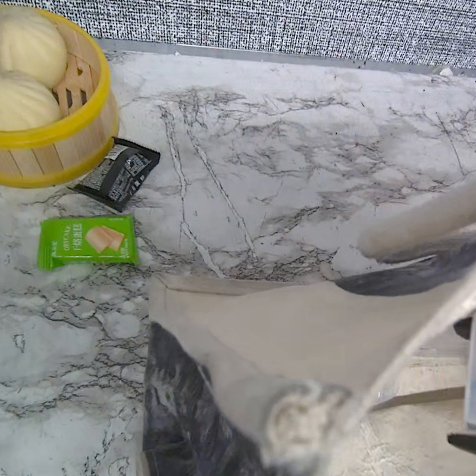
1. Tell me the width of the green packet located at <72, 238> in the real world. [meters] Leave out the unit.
0.041
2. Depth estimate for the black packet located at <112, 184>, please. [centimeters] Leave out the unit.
38.3
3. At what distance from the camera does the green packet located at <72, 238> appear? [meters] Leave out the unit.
0.358
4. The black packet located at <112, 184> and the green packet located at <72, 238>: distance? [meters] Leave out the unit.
0.062
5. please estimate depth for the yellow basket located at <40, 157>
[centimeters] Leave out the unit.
35.9
